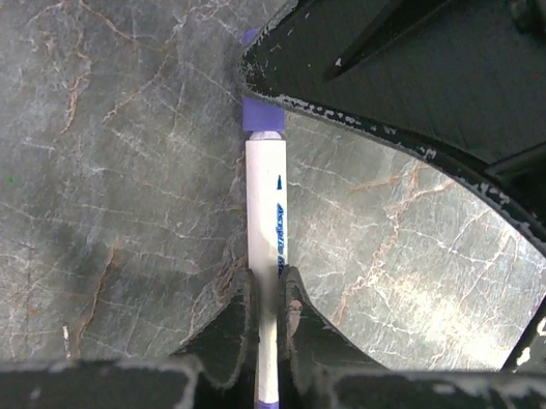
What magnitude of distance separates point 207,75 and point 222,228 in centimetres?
4.9

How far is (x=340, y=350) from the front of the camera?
8.0cm

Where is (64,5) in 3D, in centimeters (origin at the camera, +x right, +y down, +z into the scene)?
(-5.8, -5.5, 12.6)

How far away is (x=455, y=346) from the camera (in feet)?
0.626

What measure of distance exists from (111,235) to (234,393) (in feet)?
0.345

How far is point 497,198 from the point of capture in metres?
0.073

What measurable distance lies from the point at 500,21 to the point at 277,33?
58 mm

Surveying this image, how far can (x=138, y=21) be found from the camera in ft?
0.436

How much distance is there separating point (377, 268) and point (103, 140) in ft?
0.354

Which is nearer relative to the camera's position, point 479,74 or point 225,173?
point 479,74

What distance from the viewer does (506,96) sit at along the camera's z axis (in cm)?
7.8

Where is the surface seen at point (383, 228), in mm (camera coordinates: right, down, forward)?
(42, 9, 171)

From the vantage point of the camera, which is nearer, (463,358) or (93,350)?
(93,350)

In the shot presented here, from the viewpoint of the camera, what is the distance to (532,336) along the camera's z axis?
0.210m

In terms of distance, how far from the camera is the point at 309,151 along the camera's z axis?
15.7 centimetres

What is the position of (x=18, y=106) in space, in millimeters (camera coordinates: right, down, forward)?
(-70, -27, 123)

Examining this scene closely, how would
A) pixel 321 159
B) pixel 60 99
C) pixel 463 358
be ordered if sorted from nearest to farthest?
pixel 60 99 → pixel 321 159 → pixel 463 358

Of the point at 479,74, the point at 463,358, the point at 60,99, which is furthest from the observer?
the point at 463,358

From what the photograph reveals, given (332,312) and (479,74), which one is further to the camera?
(332,312)

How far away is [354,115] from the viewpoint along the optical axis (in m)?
0.102

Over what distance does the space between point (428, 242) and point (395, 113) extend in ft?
0.326

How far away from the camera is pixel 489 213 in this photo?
0.191m

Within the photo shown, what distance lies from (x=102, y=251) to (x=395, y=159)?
0.109 m
